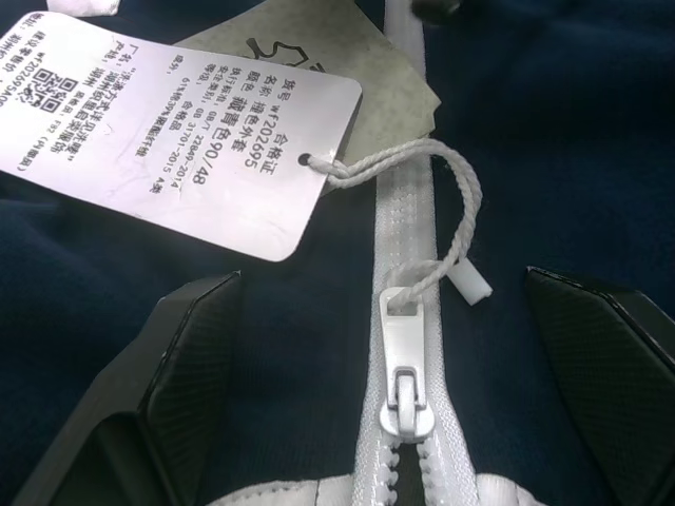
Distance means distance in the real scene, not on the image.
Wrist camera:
Can you measure the spot at x=95, y=297 to the spot at x=527, y=38? No need to be exact.
About 149 millimeters.
Checking: how far is the spot at x=213, y=77 from my camera right now? No need to be exact.
About 127 millimeters.
Distance of the spot at x=21, y=170 from camera < 200 millimeters?
Yes.
How far is the spot at x=538, y=269 from where the picture was taken? No need to be exact.
About 98 millimeters.
Which has the larger distance to the camera, the spot at x=95, y=297 or the spot at x=631, y=474?
The spot at x=95, y=297.
between the spot at x=276, y=362 and the spot at x=527, y=38 which is further from camera
The spot at x=527, y=38.
